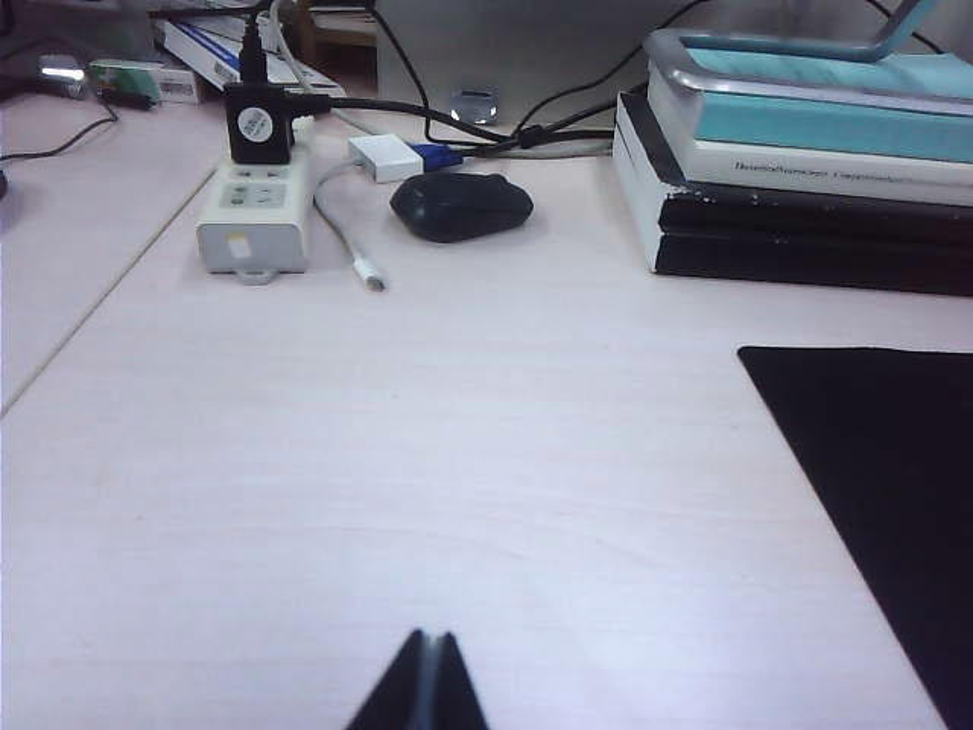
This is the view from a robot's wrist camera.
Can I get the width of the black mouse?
1.8 in.
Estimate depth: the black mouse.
17.3 in.
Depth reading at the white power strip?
15.1 in.
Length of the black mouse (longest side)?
3.8 in.
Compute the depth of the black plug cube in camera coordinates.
16.9 in.
